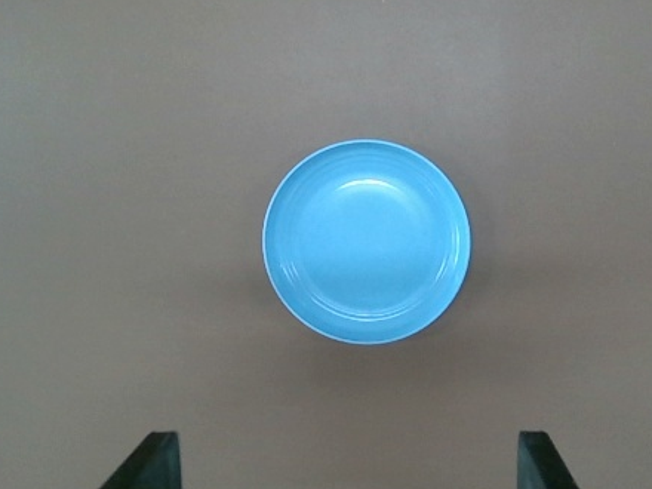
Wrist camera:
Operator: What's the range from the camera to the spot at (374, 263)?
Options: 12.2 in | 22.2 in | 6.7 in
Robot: 22.2 in
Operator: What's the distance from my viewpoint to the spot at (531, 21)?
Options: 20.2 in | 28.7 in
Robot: 20.2 in
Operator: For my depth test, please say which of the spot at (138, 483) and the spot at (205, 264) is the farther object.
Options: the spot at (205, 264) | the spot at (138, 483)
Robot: the spot at (205, 264)
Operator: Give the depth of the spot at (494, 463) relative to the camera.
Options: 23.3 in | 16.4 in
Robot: 23.3 in
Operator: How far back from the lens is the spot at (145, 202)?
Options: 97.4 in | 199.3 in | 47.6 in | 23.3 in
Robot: 23.3 in
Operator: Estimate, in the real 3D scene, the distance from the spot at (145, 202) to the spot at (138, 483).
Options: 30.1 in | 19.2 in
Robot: 19.2 in
